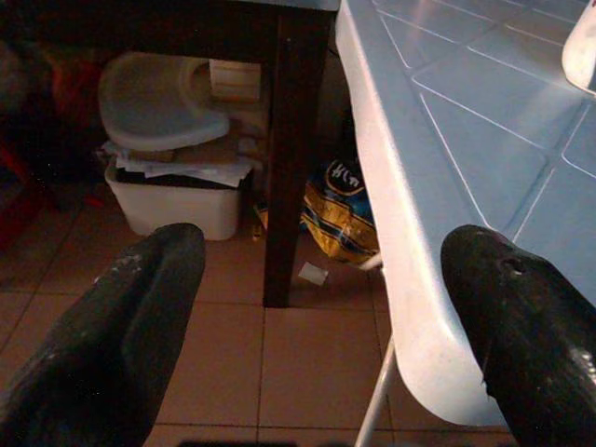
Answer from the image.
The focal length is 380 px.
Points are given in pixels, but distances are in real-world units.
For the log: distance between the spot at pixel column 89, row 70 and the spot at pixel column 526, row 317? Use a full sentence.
The Euclidean distance from the spot at pixel column 89, row 70 to the spot at pixel column 526, row 317 measures 103.8 cm.

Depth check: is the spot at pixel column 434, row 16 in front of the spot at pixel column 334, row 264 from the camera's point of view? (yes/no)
Yes

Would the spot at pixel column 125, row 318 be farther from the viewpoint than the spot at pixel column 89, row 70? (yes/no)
No

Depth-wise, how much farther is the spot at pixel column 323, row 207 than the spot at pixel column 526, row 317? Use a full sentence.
Depth-wise, the spot at pixel column 323, row 207 exceeds the spot at pixel column 526, row 317 by 87.7 cm.

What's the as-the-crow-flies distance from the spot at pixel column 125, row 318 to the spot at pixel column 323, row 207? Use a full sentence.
As the crow flies, the spot at pixel column 125, row 318 to the spot at pixel column 323, row 207 is 88.9 cm.

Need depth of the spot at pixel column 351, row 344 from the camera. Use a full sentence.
The estimated depth of the spot at pixel column 351, row 344 from the camera is 88.6 cm.

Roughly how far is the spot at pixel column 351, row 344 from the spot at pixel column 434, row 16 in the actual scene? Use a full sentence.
The distance separating the spot at pixel column 351, row 344 and the spot at pixel column 434, row 16 is roughly 71.1 cm.

